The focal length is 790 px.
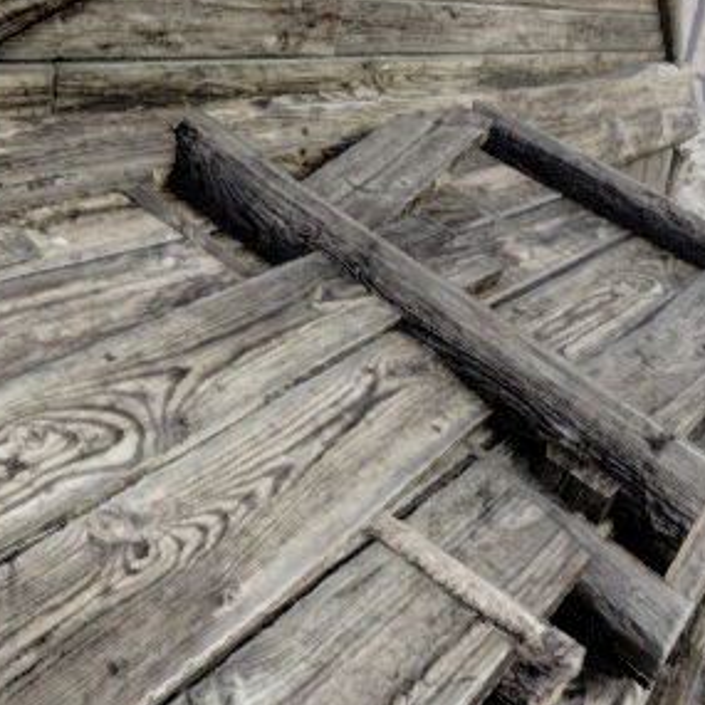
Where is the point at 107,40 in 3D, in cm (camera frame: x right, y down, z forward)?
(-88, -111, 272)

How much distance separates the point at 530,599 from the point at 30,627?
1.16m

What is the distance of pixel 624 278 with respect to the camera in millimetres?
3760

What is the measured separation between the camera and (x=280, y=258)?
111 inches

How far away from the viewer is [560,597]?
80.7 inches

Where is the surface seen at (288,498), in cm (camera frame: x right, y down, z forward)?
(-16, 35, 193)

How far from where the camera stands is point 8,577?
156 cm

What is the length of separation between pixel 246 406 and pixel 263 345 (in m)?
0.26

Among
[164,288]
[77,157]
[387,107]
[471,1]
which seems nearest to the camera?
[164,288]

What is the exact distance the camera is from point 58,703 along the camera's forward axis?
56.4 inches

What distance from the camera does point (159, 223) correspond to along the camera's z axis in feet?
9.22

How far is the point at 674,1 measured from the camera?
6543 millimetres

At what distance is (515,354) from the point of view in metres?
2.52

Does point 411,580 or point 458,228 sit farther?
point 458,228

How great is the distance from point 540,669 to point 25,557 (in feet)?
3.78

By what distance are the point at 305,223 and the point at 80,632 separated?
5.41ft

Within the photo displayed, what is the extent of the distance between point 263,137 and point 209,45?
471 millimetres

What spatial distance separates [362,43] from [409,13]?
0.36m

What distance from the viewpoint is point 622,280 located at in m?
3.73

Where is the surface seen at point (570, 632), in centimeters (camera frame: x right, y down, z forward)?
(59, 76, 225)

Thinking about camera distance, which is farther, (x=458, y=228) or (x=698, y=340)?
(x=458, y=228)

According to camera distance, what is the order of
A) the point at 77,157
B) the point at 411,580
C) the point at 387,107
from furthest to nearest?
the point at 387,107 → the point at 77,157 → the point at 411,580

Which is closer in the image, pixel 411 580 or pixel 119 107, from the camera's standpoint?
pixel 411 580
